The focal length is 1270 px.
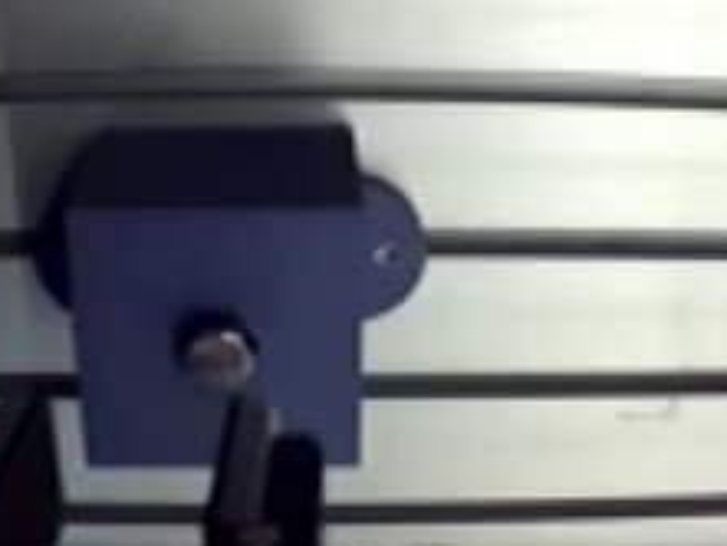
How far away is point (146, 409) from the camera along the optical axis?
327 millimetres

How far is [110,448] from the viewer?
0.331 metres

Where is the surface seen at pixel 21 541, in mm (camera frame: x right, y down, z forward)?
(-44, 34, 156)

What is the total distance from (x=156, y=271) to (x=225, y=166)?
0.040 meters

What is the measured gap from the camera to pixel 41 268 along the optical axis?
0.374 meters

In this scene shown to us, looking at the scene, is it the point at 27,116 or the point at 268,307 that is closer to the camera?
the point at 268,307

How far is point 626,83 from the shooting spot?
14.92 inches

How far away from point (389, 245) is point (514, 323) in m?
0.052

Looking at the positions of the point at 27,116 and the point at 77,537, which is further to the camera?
the point at 77,537

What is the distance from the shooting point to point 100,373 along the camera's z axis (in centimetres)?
32.3

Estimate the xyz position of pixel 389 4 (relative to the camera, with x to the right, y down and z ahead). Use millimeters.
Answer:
(8, -77, 359)

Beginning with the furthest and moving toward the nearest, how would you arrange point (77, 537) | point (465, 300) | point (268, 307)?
point (77, 537), point (465, 300), point (268, 307)

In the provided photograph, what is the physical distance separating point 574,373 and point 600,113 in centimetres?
9.1

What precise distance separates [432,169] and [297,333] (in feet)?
0.275

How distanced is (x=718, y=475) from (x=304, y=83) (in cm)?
19.9

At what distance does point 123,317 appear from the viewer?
317 millimetres

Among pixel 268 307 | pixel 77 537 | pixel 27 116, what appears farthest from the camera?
pixel 77 537

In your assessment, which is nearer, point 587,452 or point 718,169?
point 718,169

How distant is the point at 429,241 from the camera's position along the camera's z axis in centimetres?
39.5

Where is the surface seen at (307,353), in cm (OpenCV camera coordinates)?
(-1.4, 2.1, 32.4)

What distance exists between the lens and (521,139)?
37.8 centimetres

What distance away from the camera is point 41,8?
0.353m

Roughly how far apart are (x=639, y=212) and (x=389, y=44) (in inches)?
3.73
